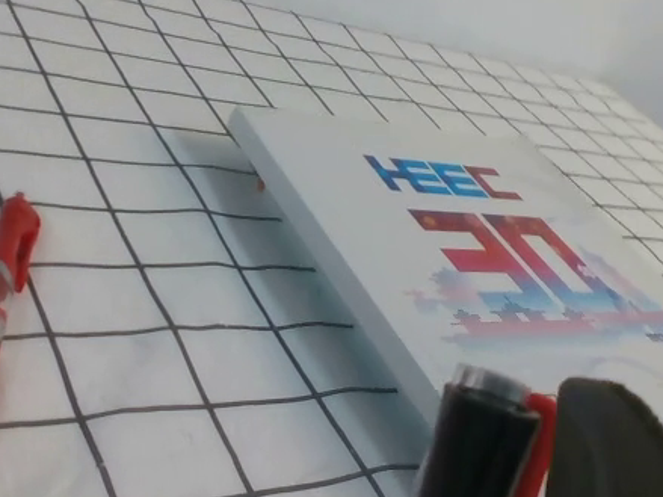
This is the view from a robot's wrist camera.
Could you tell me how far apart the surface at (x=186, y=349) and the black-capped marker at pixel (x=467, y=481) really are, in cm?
21.3 cm
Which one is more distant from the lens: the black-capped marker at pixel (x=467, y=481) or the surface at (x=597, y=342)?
The surface at (x=597, y=342)
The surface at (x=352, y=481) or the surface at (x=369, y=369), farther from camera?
The surface at (x=369, y=369)
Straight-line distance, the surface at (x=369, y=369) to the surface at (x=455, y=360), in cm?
4.0 cm
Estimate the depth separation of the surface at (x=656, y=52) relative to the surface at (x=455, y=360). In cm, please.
57.8 cm
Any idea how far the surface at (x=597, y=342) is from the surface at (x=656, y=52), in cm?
61.0 cm
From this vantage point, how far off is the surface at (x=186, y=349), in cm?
34.4 cm
